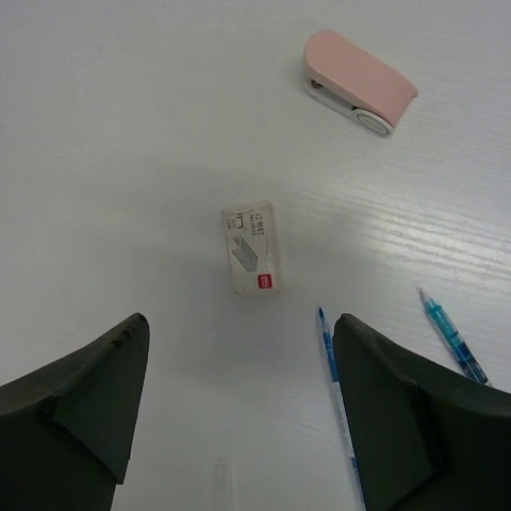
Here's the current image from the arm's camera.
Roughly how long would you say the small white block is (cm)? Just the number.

5.4

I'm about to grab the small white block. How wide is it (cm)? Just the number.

3.0

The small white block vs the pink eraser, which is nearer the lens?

pink eraser

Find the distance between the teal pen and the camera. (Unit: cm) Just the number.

24.1

